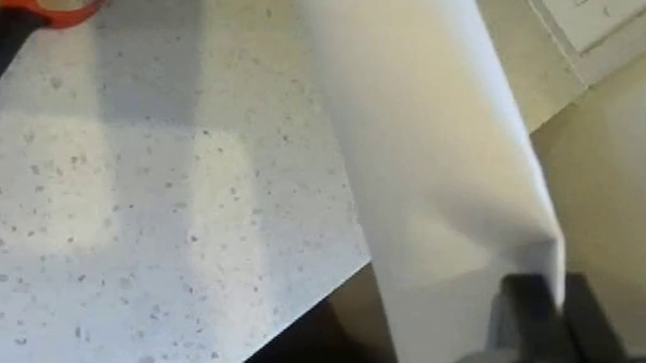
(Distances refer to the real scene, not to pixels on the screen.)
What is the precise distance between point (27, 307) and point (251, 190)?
12.9 centimetres

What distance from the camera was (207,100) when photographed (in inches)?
18.13

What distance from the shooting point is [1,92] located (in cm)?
39.8

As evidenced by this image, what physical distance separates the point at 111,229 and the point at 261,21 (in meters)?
0.17

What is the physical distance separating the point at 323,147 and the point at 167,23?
10.2 cm

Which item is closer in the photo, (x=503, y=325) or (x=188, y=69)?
(x=503, y=325)

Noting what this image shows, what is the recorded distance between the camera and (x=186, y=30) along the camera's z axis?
1.553ft

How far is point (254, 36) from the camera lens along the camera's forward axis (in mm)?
500

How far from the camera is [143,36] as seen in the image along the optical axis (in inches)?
17.94

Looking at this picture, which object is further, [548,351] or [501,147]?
[501,147]

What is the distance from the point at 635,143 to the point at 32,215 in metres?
0.47

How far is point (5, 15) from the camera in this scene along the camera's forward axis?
398 millimetres

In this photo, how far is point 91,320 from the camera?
0.37 metres

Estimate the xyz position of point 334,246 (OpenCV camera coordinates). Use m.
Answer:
(0.006, 0.034, 0.466)

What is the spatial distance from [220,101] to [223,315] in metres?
0.12

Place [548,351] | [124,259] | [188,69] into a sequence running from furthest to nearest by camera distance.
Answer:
[188,69]
[124,259]
[548,351]

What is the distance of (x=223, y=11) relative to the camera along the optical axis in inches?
19.43

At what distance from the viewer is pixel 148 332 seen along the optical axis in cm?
38.6

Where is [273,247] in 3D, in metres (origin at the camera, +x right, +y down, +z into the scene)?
(-0.024, 0.033, 0.444)

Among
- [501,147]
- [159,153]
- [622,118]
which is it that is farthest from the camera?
[622,118]

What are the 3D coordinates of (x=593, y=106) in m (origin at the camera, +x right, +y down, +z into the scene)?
(0.209, -0.058, 0.690)

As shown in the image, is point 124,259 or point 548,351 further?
point 124,259

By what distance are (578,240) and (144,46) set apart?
1.412 feet
